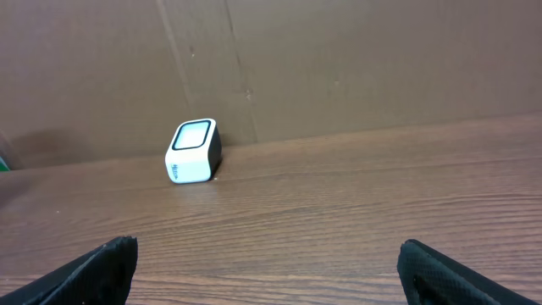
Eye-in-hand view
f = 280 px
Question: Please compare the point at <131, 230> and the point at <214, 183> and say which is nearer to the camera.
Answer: point at <131, 230>

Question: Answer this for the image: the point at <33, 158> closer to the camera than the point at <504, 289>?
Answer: no

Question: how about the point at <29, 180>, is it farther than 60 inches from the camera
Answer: no

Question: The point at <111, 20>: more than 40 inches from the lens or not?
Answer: no

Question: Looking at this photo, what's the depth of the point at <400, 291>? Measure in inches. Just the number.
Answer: 10

